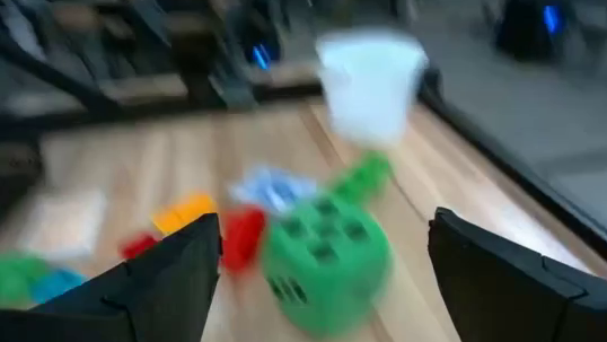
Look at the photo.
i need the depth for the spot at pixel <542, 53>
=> 2902 millimetres
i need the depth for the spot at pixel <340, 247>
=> 268 millimetres
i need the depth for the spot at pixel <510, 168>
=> 457 millimetres
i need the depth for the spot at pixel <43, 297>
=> 305 millimetres
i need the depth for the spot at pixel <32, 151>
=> 437 millimetres
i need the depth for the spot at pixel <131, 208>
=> 429 millimetres
